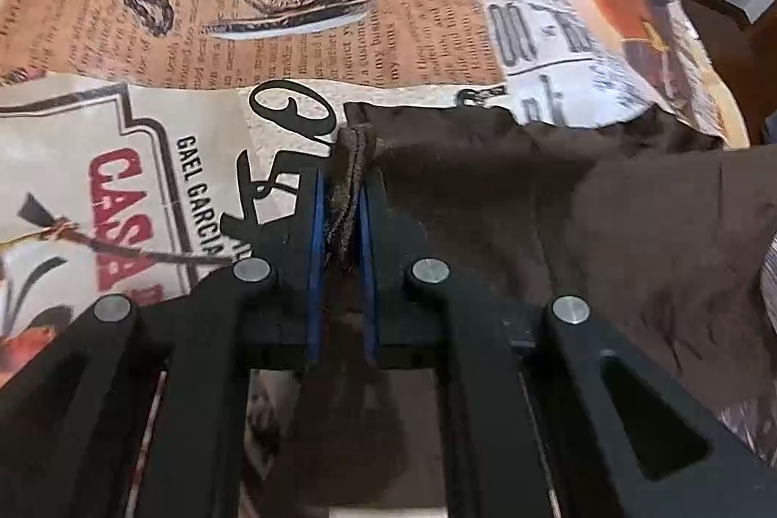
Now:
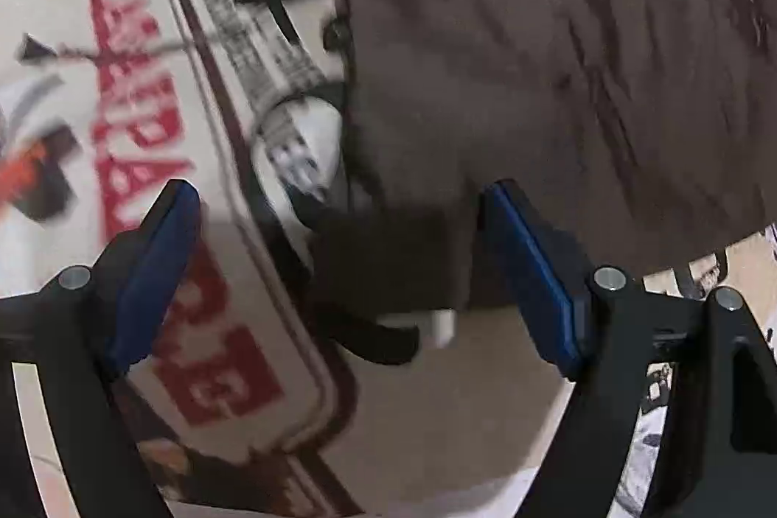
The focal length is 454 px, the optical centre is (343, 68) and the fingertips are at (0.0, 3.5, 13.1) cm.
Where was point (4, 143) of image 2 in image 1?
[13, 309]
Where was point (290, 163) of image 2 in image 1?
[258, 409]
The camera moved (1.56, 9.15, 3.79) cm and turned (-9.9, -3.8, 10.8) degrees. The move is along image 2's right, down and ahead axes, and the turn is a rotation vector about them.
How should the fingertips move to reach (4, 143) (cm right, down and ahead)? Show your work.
Match in image 1: (13, 309)
Lens distortion: too large to triangulate
Depth by eye ≈ 15.7 cm
Right of the camera ≈ -15.0 cm
Down from the camera ≈ 3.3 cm
Offset = (right, down, depth) - fingertips = (-15.0, 3.3, 15.7) - (0.0, 3.5, 13.1) = (-15.0, -0.2, 2.6) cm
Between the fingers? no
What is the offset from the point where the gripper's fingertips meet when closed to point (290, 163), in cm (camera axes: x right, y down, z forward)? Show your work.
Match in image 1: (258, 409)
Lens distortion: too large to triangulate
Depth by eye ≈ 13.6 cm
Right of the camera = (x - centre x) · depth / focal length = (290 - 343) · 13.6 / 454 = -1.6 cm
Down from the camera = (y - centre y) · depth / focal length = (163 - 68) · 13.6 / 454 = 2.8 cm
Offset = (right, down, depth) - fingertips = (-1.6, 2.8, 13.6) - (0.0, 3.5, 13.1) = (-1.6, -0.7, 0.5) cm
Between the fingers? maybe
